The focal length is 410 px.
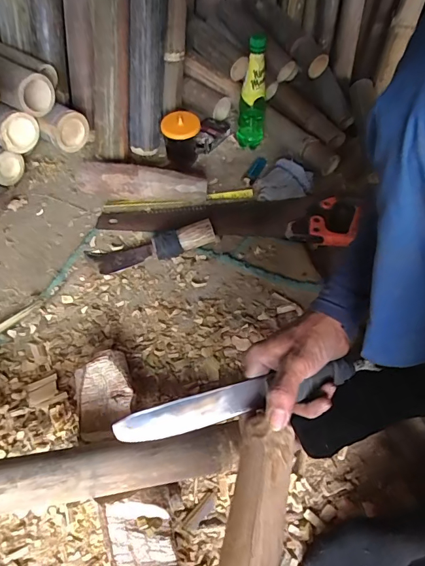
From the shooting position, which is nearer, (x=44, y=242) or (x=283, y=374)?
(x=283, y=374)

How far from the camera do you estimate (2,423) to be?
22.64 inches

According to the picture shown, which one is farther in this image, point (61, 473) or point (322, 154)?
point (322, 154)

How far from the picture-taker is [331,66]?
0.958m

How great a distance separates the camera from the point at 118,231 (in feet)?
2.546

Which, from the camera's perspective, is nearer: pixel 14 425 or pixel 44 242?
pixel 14 425

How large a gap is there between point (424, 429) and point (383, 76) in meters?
0.719

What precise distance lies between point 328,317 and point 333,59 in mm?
784

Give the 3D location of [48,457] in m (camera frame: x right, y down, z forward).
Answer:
(-0.178, 0.191, 0.451)

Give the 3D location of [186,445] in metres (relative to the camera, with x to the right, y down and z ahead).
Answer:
(-0.030, 0.186, 0.473)

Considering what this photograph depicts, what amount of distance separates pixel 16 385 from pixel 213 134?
2.057 feet

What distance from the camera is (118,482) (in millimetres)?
451

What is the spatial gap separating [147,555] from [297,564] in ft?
0.564

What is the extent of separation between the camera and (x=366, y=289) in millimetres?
425

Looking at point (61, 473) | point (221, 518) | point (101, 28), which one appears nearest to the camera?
point (61, 473)

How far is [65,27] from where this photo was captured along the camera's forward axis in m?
0.794

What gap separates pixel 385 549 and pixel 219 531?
7.41 inches

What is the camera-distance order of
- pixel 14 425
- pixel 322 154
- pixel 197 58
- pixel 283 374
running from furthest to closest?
pixel 197 58, pixel 322 154, pixel 14 425, pixel 283 374

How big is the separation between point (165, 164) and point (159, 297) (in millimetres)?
345

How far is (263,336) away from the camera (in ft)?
2.136

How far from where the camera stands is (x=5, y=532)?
505 mm

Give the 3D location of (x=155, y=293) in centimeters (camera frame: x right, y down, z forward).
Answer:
(-9.6, 1.8, 70.3)

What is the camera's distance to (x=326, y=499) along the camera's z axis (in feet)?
1.696
